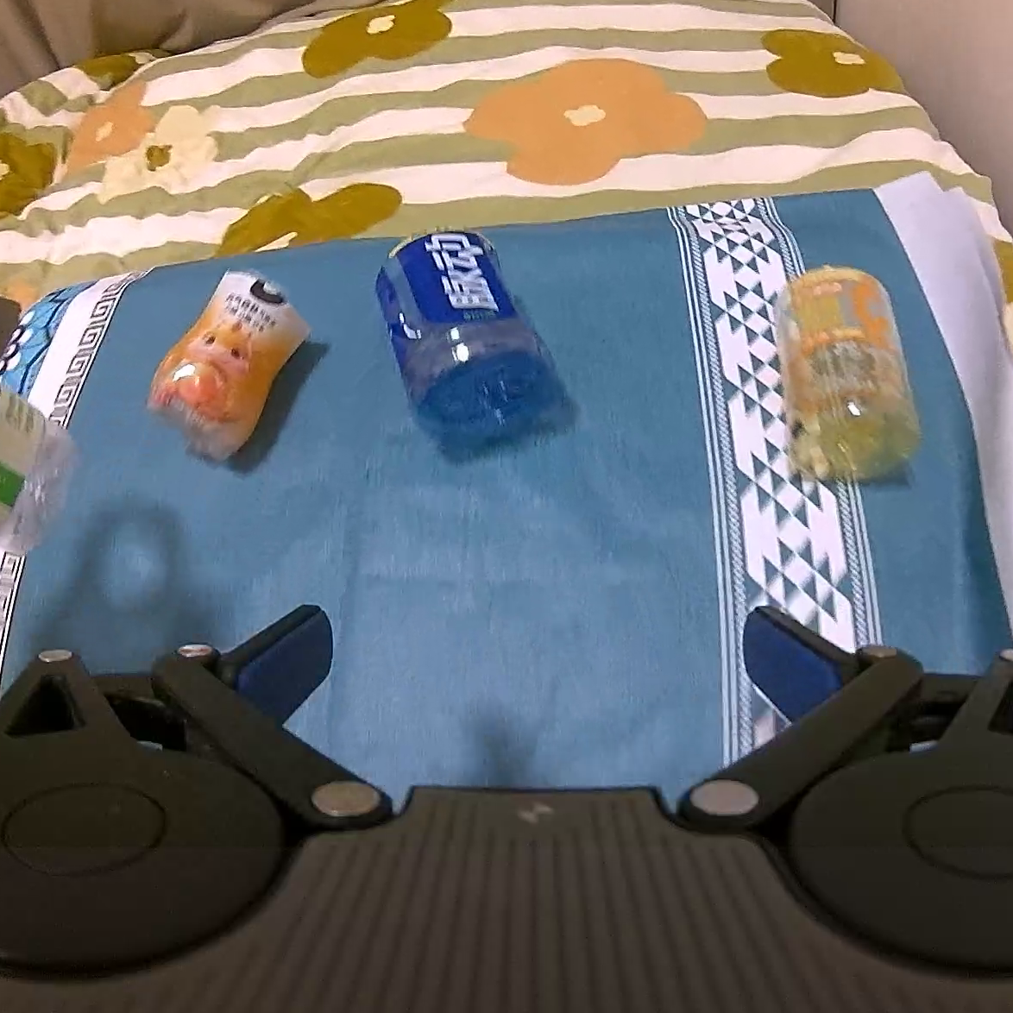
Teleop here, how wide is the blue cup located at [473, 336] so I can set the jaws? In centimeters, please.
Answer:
5.9 cm.
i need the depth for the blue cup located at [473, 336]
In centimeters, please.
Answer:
25.5 cm.
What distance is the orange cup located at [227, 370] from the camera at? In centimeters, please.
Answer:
28.0 cm.
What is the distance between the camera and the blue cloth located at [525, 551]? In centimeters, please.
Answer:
27.4 cm.
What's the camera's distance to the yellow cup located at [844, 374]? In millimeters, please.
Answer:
234 mm.
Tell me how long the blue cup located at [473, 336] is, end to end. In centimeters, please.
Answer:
10.5 cm.
